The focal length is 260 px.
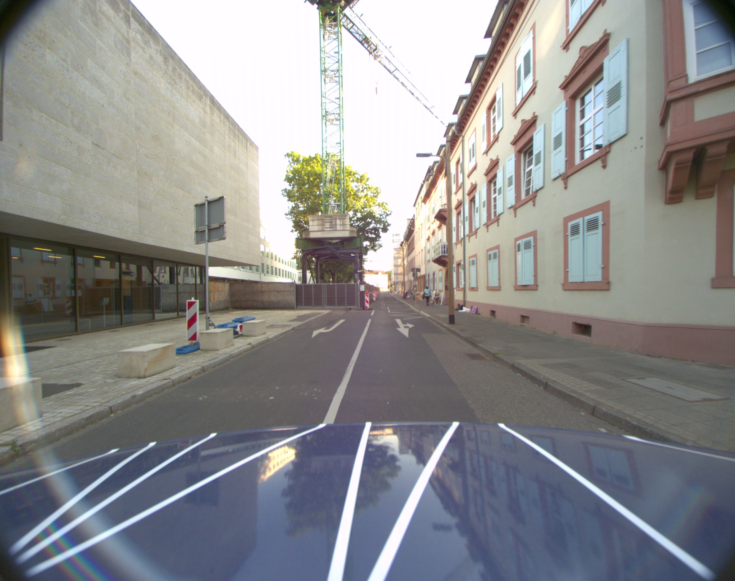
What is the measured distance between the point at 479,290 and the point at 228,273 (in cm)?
3126

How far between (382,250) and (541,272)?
4378cm

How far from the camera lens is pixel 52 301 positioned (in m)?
22.5

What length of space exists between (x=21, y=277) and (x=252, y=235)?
859 inches

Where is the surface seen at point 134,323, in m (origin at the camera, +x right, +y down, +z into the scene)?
(-11.53, 1.49, 12.67)

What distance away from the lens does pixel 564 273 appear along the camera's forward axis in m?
7.15

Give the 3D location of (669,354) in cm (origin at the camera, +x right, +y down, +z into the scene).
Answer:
(547, 112, 470)

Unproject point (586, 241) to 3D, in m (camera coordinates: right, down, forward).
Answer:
(5.36, -1.28, 6.37)

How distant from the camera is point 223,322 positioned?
12838mm

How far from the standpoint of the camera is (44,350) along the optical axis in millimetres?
6942

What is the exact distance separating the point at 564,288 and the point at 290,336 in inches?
348

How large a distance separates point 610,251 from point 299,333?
957 cm

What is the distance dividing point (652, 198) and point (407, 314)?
1229 centimetres

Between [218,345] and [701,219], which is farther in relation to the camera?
[218,345]

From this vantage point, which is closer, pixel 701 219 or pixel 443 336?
pixel 701 219

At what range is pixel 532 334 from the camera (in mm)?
8374

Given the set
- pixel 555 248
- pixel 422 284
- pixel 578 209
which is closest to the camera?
pixel 578 209

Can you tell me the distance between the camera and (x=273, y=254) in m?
54.3

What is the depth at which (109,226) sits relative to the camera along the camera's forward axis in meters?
7.24

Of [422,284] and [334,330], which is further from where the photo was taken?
[422,284]

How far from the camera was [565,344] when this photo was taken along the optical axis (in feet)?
22.3

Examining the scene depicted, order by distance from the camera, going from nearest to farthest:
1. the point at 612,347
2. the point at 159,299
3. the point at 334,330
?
1. the point at 612,347
2. the point at 334,330
3. the point at 159,299

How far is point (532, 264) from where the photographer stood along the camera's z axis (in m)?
8.59
